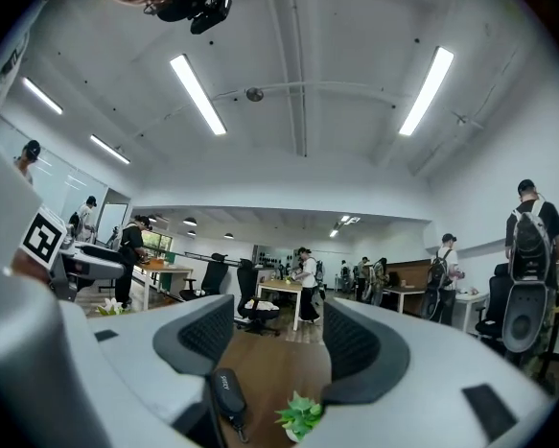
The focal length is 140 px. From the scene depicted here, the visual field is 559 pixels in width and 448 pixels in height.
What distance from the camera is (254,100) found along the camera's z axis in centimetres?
135.2

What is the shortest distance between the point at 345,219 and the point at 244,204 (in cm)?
334.9

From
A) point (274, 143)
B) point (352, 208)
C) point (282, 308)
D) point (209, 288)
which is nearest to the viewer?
point (209, 288)

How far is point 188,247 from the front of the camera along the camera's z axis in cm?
577.5

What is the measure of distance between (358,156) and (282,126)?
5.500ft

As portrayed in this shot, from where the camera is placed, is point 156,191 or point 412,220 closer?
point 412,220

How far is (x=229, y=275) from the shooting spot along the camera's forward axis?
7.701ft

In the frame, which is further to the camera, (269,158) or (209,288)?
(269,158)

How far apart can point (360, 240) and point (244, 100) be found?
549.8cm

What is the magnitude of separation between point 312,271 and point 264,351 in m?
2.362

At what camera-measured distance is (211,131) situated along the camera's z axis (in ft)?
8.767

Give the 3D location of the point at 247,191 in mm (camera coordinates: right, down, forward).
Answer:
(-648, -670, 2900)

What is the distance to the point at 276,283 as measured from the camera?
2779 millimetres

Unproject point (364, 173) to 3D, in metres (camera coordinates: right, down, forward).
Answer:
(1.709, -1.027, 2.587)

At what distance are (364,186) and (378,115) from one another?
128.5 cm

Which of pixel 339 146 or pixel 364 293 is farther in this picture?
pixel 364 293

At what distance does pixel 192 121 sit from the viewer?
93.60 inches

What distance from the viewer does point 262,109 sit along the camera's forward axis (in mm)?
2130

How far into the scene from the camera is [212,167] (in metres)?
3.246

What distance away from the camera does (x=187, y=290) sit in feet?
6.641

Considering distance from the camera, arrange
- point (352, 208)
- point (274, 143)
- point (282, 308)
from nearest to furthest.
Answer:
1. point (352, 208)
2. point (274, 143)
3. point (282, 308)

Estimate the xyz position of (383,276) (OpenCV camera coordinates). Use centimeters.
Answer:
(267.7, 135.3, 314.8)

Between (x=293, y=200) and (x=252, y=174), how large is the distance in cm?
110.0
